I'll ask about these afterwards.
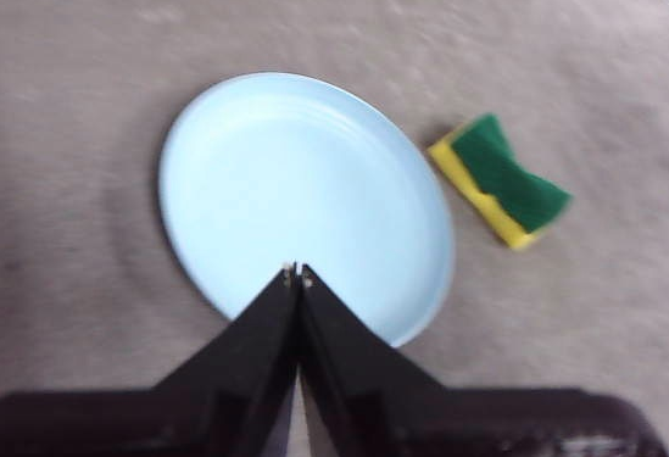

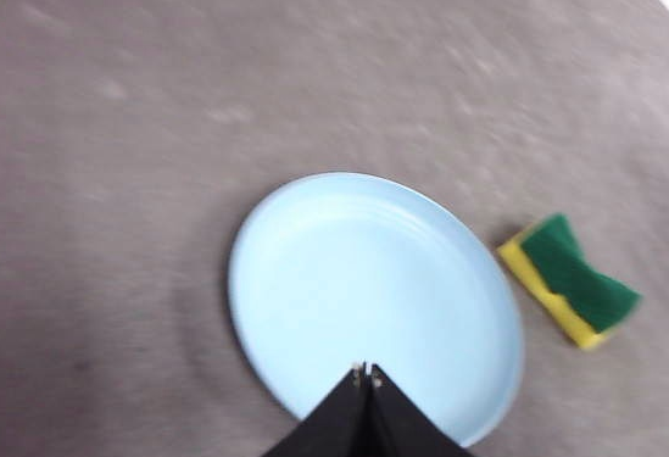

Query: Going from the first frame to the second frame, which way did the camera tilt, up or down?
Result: up
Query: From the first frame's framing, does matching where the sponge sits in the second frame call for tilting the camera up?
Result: yes
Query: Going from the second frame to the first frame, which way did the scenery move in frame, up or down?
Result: up
